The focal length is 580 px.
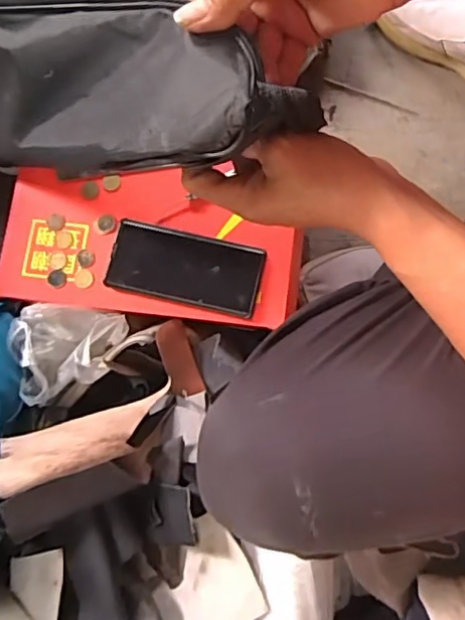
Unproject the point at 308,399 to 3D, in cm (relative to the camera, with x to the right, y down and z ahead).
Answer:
(4.5, 4.9, 34.2)

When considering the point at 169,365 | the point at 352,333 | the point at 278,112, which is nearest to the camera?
the point at 278,112

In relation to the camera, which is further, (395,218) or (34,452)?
(34,452)

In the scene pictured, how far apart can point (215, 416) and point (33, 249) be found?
0.367 m

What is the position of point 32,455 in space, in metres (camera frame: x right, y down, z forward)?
(-0.172, 0.122, 0.557)

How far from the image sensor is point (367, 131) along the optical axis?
2.424 ft

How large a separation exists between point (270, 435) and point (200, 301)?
30.3cm

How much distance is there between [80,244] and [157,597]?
35.8 centimetres

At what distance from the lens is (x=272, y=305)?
2.021 feet

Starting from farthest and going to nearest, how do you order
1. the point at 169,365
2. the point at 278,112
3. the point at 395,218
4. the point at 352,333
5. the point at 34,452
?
1. the point at 169,365
2. the point at 34,452
3. the point at 352,333
4. the point at 395,218
5. the point at 278,112

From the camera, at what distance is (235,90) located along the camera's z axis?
0.286 m

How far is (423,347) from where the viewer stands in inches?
13.64

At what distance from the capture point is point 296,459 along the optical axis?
336mm

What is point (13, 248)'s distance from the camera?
0.662 m

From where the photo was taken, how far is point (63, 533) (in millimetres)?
606

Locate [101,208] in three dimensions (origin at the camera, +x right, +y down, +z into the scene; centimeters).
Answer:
(-14.5, -11.6, 65.5)

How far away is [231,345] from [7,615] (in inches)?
11.98

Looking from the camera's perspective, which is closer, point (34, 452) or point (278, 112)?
point (278, 112)

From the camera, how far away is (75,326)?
63.9 centimetres

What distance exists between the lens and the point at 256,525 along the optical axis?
1.149 feet

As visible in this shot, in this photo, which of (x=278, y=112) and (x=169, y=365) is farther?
(x=169, y=365)

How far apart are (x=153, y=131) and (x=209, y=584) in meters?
0.439

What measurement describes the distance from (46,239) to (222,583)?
386 mm
